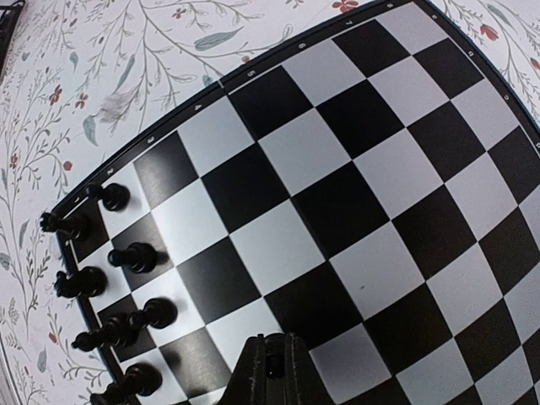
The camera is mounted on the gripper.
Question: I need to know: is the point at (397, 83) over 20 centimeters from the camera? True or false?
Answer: False

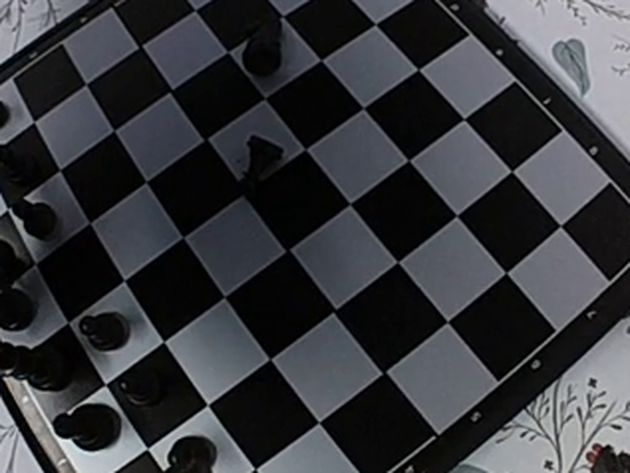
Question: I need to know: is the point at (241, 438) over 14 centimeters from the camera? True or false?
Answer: True

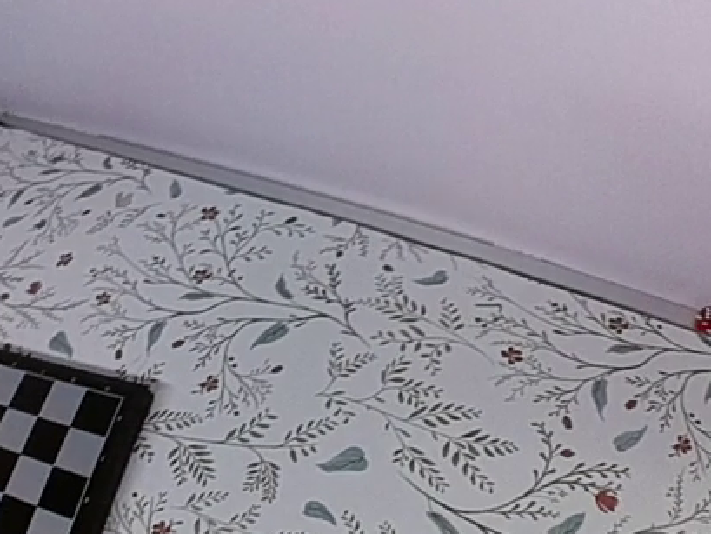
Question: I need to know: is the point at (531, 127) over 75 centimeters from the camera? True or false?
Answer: False

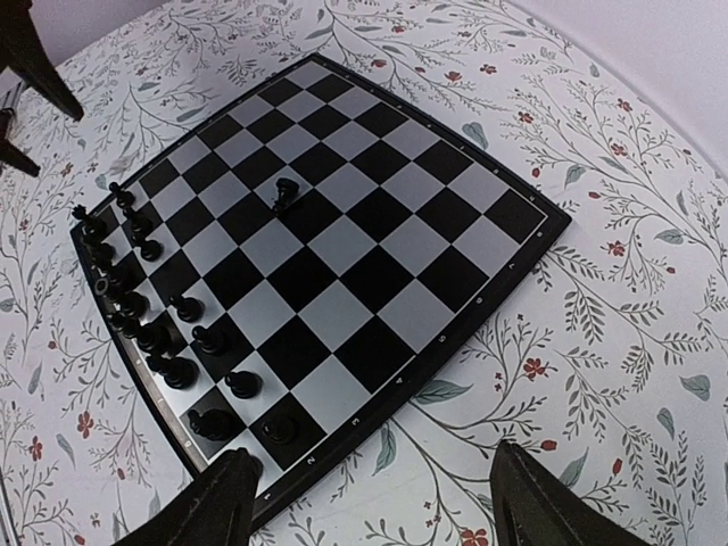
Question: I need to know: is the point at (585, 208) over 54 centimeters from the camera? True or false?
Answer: False

